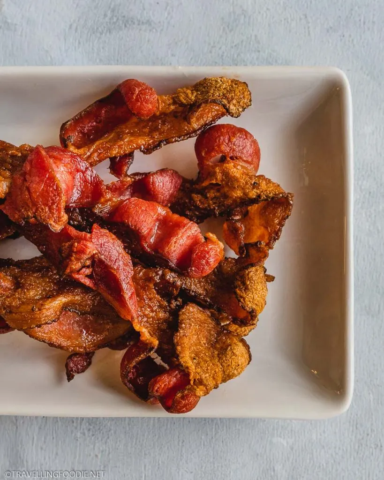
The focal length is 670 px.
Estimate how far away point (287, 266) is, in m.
0.307
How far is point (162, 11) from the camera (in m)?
0.321
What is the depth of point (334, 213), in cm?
29.6
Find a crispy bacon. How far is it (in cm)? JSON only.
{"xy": [157, 125], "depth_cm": 28.6}
